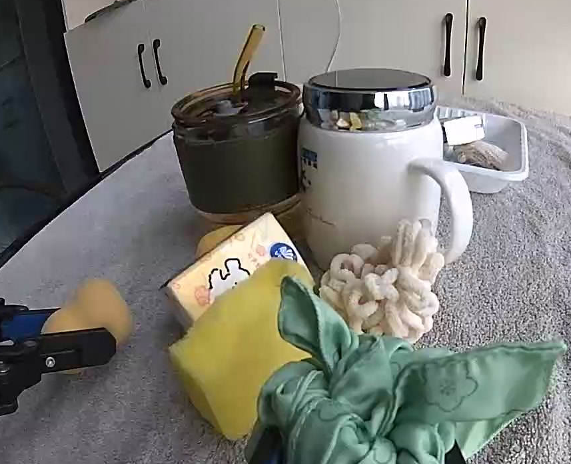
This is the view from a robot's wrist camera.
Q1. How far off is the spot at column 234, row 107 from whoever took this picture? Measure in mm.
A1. 252mm

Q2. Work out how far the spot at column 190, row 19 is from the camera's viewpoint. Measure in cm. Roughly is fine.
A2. 89cm

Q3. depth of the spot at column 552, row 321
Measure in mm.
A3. 196mm

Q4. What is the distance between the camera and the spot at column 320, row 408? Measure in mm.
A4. 91mm

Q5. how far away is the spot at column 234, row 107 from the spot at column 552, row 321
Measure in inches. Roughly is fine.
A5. 9in

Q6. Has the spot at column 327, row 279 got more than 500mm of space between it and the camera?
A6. no

